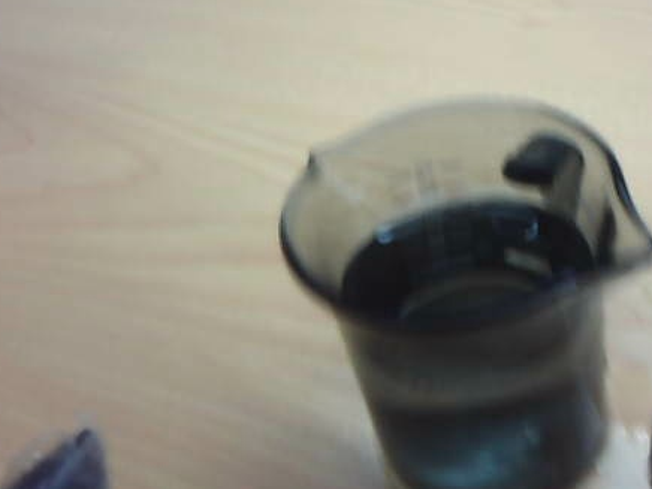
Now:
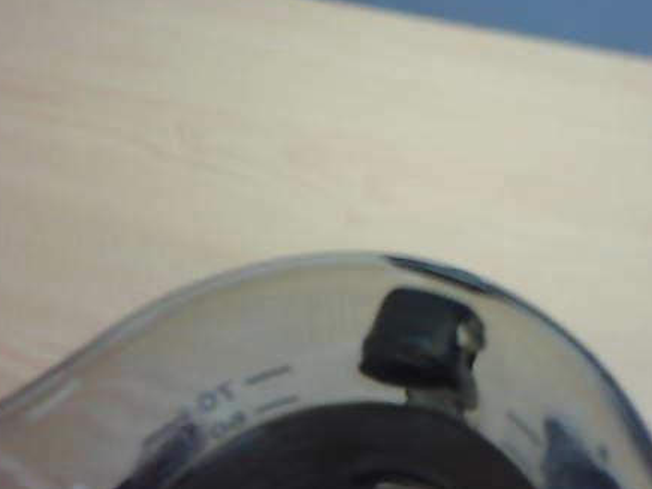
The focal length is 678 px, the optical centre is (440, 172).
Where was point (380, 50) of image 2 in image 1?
out of view
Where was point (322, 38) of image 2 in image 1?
out of view
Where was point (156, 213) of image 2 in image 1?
[332, 32]
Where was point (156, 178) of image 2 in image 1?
[336, 9]
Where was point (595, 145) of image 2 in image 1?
out of view
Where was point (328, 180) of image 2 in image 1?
out of view
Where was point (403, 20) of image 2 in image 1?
out of view
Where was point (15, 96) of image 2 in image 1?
out of view
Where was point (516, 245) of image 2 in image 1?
out of view
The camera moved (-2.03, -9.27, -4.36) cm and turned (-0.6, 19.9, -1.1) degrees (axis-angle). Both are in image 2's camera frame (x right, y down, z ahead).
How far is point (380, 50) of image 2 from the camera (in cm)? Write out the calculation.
Match in image 1: out of view, so can't triangulate
Estimated depth ≈ 48.0 cm
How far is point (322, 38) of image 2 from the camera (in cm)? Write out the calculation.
Match in image 1: out of view, so can't triangulate
Estimated depth ≈ 48.7 cm
